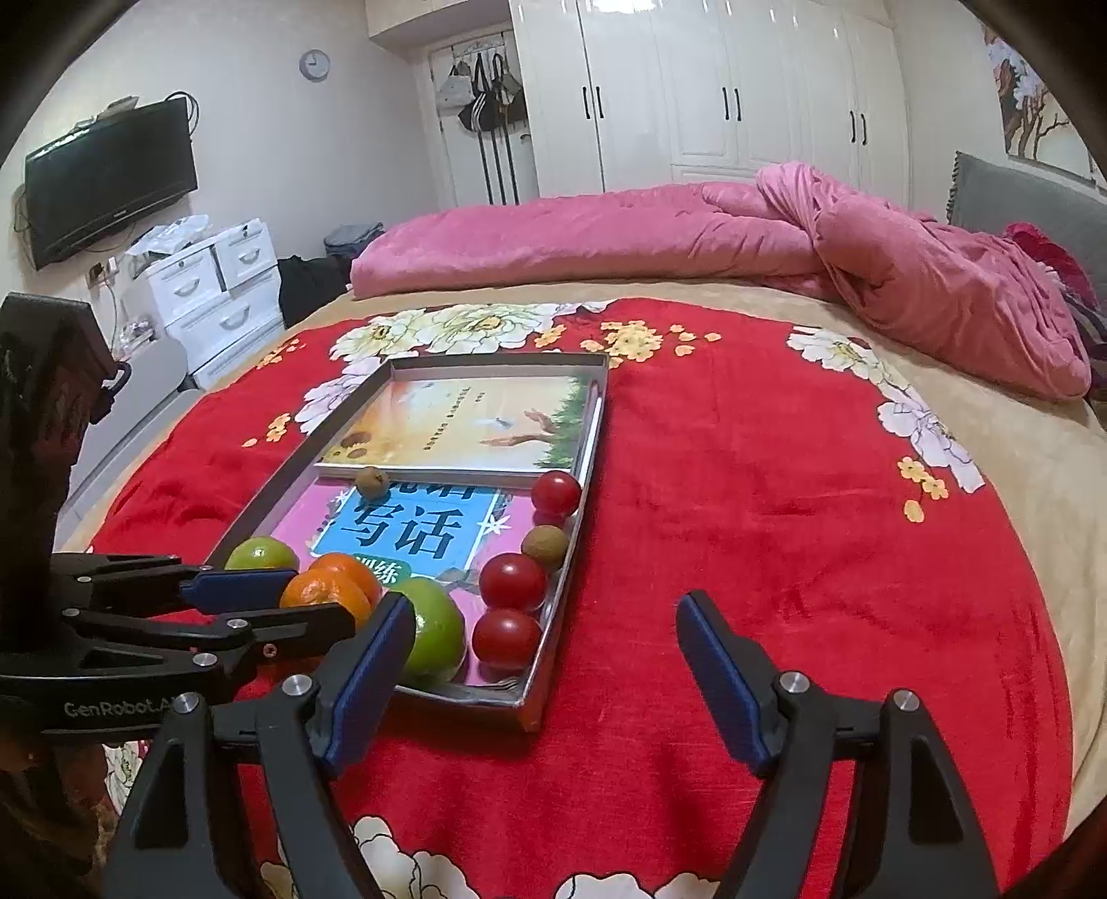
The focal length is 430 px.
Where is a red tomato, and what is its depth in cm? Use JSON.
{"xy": [513, 581], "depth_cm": 19.2}
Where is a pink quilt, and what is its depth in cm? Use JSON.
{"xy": [870, 263], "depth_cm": 37.9}
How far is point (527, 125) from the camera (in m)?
2.29
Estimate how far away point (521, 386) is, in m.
0.37
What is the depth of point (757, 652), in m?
0.08
